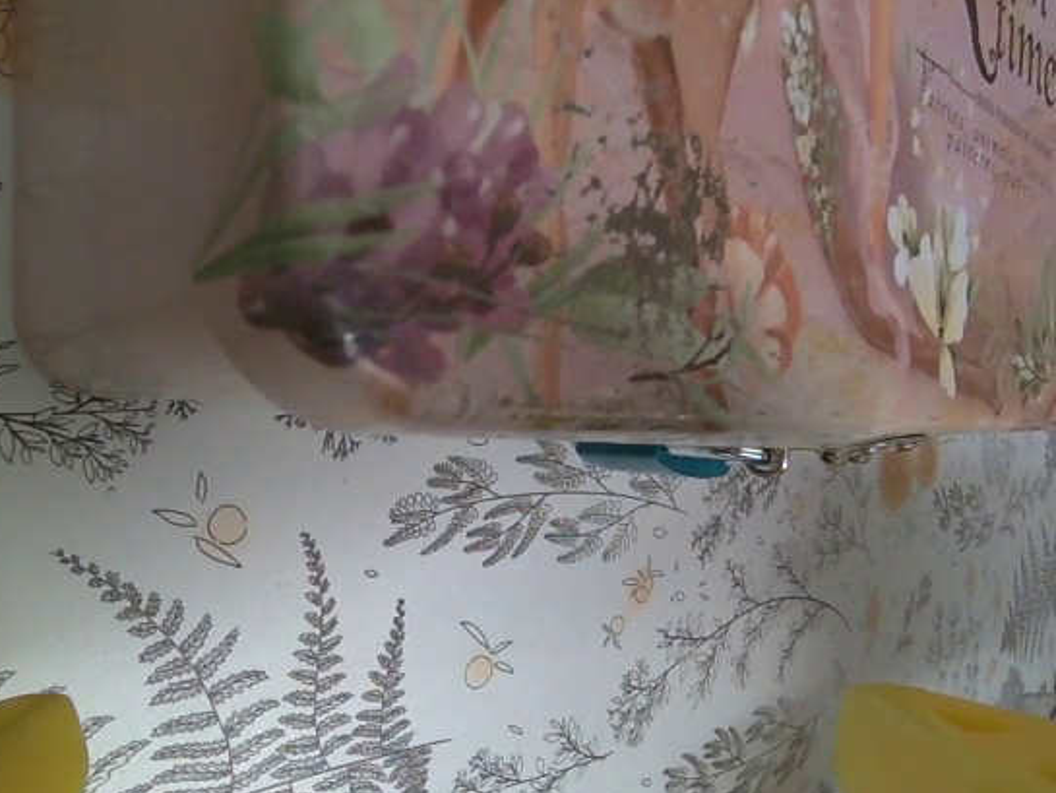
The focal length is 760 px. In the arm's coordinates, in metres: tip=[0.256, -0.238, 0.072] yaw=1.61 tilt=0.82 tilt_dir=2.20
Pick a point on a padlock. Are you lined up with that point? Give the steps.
Padlock: at (650, 458)
Spot straight below the gripper: (243, 631)
Offset right in the picture ≈ 0.072 m
Offset up in the picture ≈ 0.029 m
Picture right, in the arm's axes = (cos(yaw), sin(yaw)) = (cos(1.61), sin(1.61)) = (-0.039, 0.999)
Picture up, in the arm's axes = (-sin(yaw), cos(yaw)) = (-0.999, -0.039)
Move = offset right × picture right + offset up × picture up = 0.072 × (-0.039, 0.999) + 0.029 × (-0.999, -0.039) = (-0.032, 0.071) m
New position = tip + move = (0.256, -0.238) + (-0.032, 0.071) = (0.224, -0.167) m
Distance to move = √((-0.032)² + 0.071²) = 0.078 m
Lined up (within 0.02 m)? 0.078 ≥ 0.02, so no
